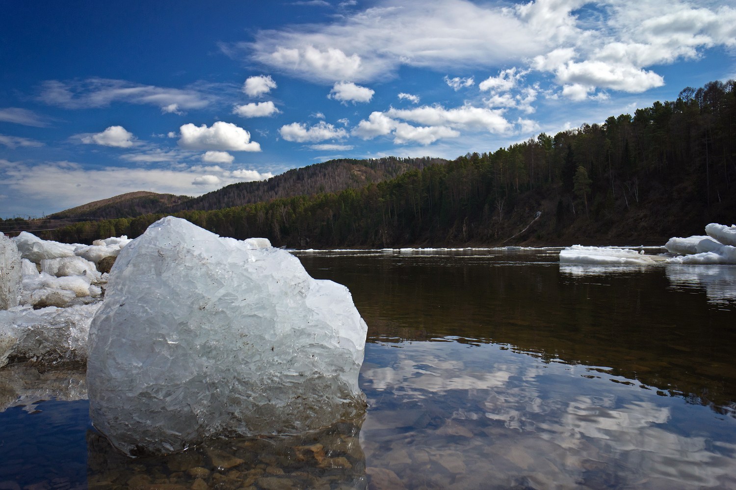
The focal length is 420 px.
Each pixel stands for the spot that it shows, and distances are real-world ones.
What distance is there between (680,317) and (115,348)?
468 inches

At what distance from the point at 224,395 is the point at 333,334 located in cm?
139

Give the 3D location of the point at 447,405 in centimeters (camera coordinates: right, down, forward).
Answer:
(102, 206, 536)

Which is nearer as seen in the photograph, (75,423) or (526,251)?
(75,423)

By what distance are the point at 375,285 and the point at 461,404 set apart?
15130mm

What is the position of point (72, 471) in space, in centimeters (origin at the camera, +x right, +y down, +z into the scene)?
(-282, 216, 399)

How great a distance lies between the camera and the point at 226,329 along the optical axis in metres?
4.61

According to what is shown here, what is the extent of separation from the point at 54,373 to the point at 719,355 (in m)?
11.2

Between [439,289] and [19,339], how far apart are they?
1367cm

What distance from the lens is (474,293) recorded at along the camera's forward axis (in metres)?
16.1

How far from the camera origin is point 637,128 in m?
74.6

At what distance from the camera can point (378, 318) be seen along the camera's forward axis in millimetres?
11664

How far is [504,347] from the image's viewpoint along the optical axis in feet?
26.5

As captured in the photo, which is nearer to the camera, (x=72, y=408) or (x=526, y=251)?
(x=72, y=408)

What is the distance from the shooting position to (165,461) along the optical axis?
4.16 m

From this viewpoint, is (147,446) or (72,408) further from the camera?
(72,408)

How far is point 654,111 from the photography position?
74875mm

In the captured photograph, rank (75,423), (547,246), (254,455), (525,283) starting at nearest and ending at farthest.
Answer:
(254,455) → (75,423) → (525,283) → (547,246)

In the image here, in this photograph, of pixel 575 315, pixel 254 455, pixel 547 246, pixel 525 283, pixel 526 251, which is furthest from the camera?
pixel 547 246

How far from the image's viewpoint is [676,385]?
228 inches

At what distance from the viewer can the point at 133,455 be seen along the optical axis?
428cm

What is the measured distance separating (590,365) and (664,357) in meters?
1.37

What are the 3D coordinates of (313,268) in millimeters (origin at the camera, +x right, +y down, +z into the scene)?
(-4478, 1965, 34469)
